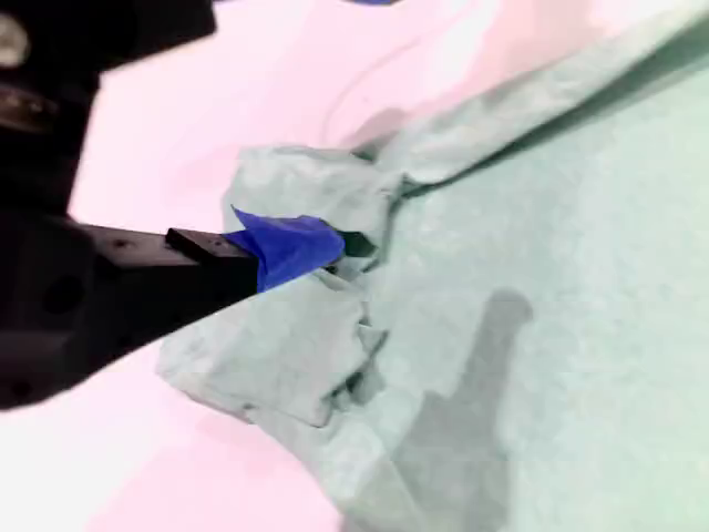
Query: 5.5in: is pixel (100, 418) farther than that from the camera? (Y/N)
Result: Y
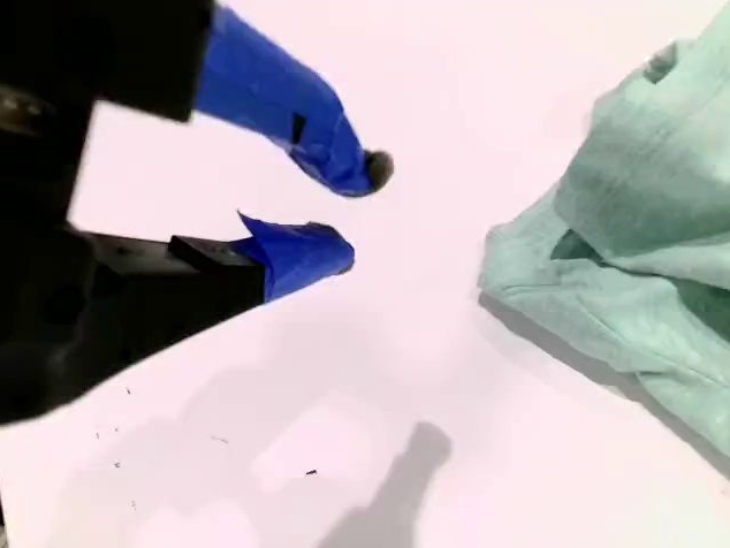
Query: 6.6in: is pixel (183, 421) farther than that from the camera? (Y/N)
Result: Y
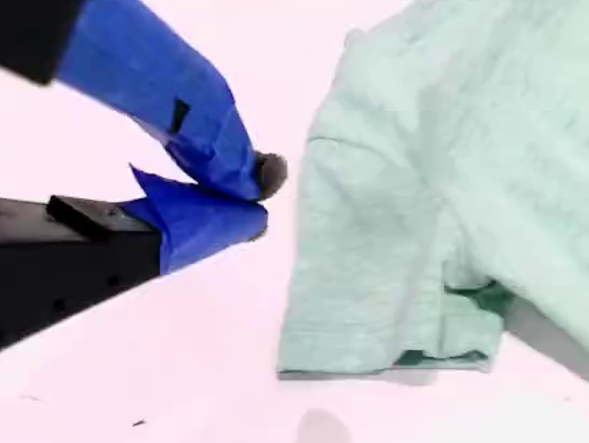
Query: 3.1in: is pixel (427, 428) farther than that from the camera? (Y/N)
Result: Y
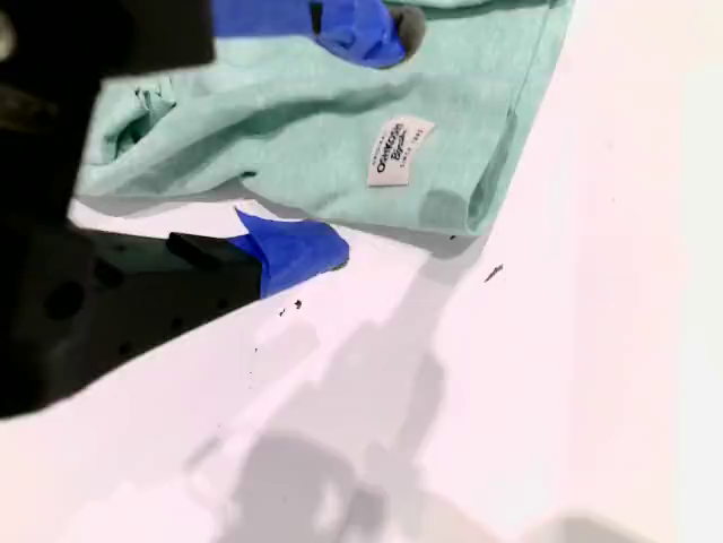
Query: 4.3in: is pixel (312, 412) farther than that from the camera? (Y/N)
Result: Y
